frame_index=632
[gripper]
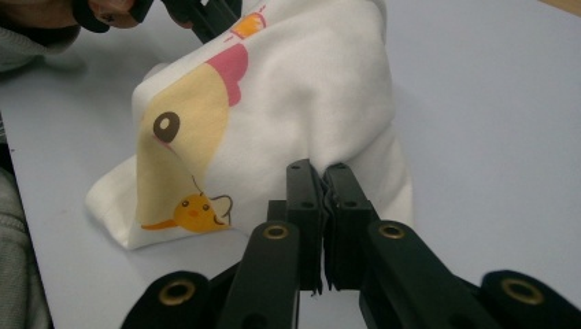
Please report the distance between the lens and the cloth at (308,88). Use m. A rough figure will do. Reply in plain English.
The photo places the cloth at (308,88) at a depth of 0.11 metres.
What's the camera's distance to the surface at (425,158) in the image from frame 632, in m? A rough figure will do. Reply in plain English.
Seen from the camera, the surface at (425,158) in the image from frame 632 lies at a depth of 0.19 metres.
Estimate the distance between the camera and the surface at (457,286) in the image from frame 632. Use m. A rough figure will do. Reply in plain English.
The depth of the surface at (457,286) in the image from frame 632 is 0.05 metres.
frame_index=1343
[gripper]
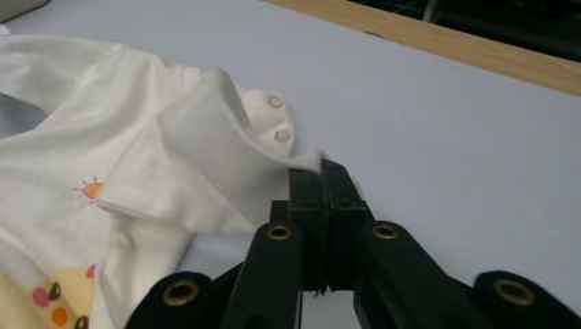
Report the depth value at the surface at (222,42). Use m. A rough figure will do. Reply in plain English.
From the viewpoint of this photo, the surface at (222,42) is 0.35 metres away.
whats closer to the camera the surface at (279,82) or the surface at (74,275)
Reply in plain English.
Comparing the surface at (279,82) with the surface at (74,275), the nearer to the camera is the surface at (74,275).
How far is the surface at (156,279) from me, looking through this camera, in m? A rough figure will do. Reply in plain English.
Measured from the camera, the surface at (156,279) is 0.18 metres away.
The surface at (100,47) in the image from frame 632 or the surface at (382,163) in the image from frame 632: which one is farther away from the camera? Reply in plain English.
Of the surface at (100,47) in the image from frame 632 and the surface at (382,163) in the image from frame 632, the one sitting further away is the surface at (100,47) in the image from frame 632.
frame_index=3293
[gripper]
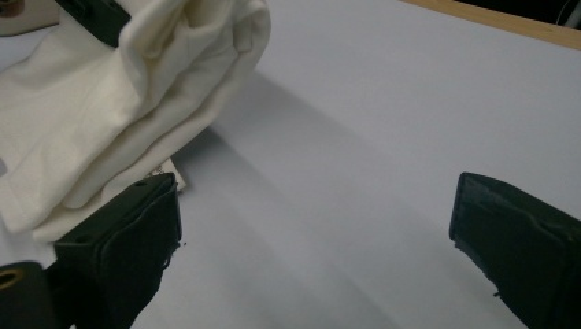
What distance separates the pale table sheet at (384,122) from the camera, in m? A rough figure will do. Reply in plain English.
The pale table sheet at (384,122) is at a depth of 0.20 metres.
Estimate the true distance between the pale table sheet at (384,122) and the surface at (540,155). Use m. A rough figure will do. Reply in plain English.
Straight-line distance, the pale table sheet at (384,122) to the surface at (540,155): 0.09 metres.
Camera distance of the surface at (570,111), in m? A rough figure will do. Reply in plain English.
The photo places the surface at (570,111) at a depth of 0.20 metres.
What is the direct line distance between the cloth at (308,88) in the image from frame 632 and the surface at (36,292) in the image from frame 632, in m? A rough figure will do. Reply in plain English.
Between the cloth at (308,88) in the image from frame 632 and the surface at (36,292) in the image from frame 632, the distance is 0.18 metres.
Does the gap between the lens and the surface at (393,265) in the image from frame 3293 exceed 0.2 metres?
nope
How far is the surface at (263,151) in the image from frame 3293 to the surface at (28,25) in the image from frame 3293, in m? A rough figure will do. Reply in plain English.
From the surface at (263,151) in the image from frame 3293 to the surface at (28,25) in the image from frame 3293 it is 0.35 metres.
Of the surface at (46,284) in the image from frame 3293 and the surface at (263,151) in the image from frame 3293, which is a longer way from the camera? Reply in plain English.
Comparing how far the surface at (46,284) in the image from frame 3293 and the surface at (263,151) in the image from frame 3293 are from the camera, the farther is the surface at (263,151) in the image from frame 3293.
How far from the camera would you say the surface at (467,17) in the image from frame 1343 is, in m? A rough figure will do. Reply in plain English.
Relative to the camera, the surface at (467,17) in the image from frame 1343 sits at a depth of 1.57 metres.
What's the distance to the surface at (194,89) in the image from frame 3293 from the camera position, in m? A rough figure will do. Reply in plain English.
The distance between the lens and the surface at (194,89) in the image from frame 3293 is 0.14 metres.
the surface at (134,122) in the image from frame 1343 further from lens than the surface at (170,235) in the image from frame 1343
yep
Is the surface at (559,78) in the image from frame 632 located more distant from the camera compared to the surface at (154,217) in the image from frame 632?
yep
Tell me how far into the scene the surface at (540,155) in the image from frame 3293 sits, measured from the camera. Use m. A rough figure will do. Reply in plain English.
Along the camera's viewing axis, the surface at (540,155) in the image from frame 3293 is 0.17 metres out.
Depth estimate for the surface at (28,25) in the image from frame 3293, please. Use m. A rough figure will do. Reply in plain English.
The distance between the lens and the surface at (28,25) in the image from frame 3293 is 0.34 metres.
